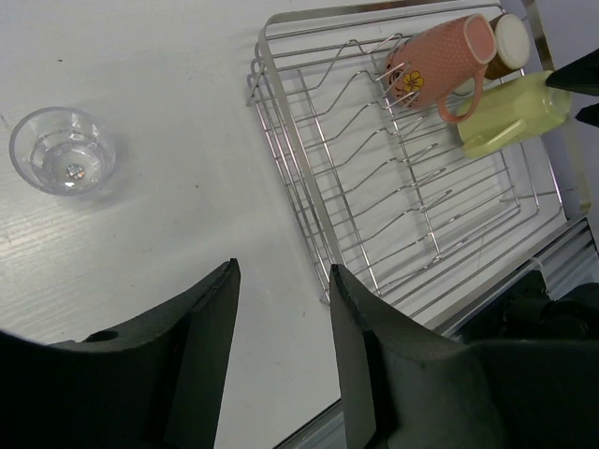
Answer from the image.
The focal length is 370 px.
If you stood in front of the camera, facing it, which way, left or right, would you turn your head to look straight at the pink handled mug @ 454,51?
left
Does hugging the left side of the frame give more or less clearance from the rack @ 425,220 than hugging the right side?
more
